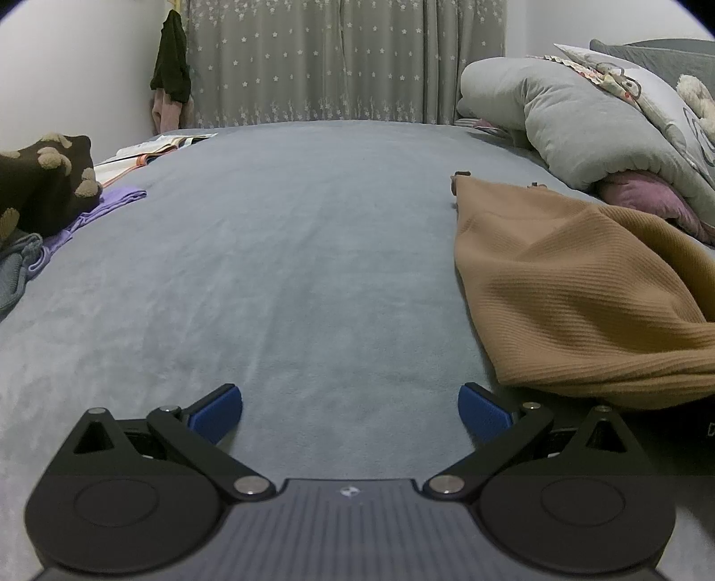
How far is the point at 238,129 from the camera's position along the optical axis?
1176 millimetres

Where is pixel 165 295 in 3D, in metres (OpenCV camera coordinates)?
(-0.135, -0.010, 0.215)

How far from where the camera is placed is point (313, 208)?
0.34 m

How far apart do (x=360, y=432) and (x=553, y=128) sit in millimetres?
727

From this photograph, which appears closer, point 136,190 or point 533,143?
point 136,190

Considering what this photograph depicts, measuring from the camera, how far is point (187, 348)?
0.566ft

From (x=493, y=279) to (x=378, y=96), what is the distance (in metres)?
2.31

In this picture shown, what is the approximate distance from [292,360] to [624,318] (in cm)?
15.9

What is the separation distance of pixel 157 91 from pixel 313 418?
2.55 meters

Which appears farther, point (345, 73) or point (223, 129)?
point (345, 73)

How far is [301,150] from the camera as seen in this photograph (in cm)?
64.2

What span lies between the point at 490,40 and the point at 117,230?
2.65 meters

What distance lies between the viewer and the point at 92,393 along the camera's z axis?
141mm

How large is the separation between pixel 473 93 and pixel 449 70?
4.499 ft

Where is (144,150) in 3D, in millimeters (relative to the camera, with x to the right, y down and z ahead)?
(-679, -522, 853)

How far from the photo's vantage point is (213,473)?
0.204ft

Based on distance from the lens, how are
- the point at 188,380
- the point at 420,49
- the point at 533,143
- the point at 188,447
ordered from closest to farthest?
1. the point at 188,447
2. the point at 188,380
3. the point at 533,143
4. the point at 420,49

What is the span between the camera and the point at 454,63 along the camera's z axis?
1774 mm

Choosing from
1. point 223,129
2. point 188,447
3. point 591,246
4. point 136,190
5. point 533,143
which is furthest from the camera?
point 223,129

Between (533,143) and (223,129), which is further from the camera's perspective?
(223,129)

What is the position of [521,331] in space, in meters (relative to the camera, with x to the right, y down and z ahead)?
(0.081, 0.011, 0.142)

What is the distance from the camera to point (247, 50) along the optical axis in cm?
175.2

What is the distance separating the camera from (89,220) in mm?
369
